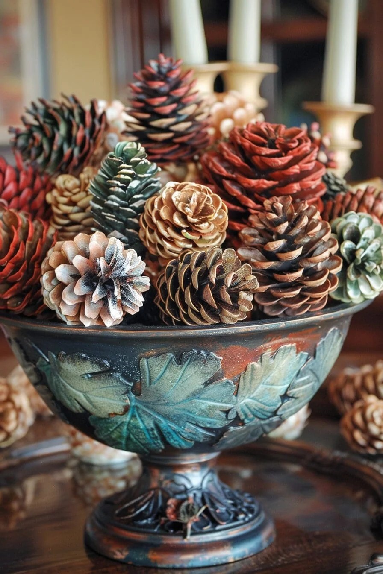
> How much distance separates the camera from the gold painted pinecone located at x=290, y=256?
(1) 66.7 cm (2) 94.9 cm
1
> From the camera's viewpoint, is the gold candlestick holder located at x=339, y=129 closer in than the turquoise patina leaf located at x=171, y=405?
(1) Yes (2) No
2
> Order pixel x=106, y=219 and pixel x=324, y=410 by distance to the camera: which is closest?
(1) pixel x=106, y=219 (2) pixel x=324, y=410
1
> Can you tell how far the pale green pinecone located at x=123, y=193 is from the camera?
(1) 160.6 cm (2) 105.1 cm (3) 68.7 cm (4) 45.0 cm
3
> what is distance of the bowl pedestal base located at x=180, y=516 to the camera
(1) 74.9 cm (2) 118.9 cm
1
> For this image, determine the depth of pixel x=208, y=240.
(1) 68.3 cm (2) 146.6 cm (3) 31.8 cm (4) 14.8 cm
1
